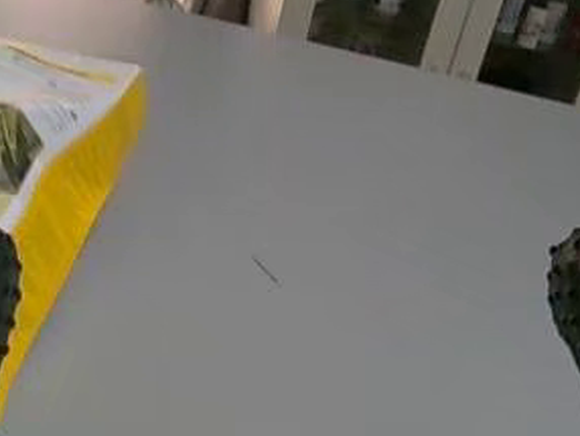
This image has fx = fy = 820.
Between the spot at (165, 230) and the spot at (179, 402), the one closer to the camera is the spot at (179, 402).
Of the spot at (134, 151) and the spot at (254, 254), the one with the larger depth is the spot at (134, 151).
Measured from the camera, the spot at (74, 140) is 0.312 m away.
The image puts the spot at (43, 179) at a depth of 0.289 m.
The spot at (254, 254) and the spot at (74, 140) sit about 0.094 m from each other.
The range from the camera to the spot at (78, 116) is 0.324 m.
